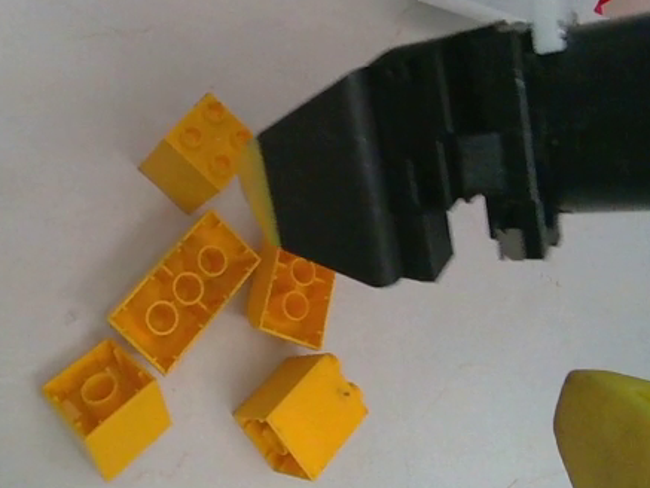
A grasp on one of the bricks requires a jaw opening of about 3 centimeters.
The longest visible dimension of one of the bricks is 6 centimeters.
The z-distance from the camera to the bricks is 24 centimeters.
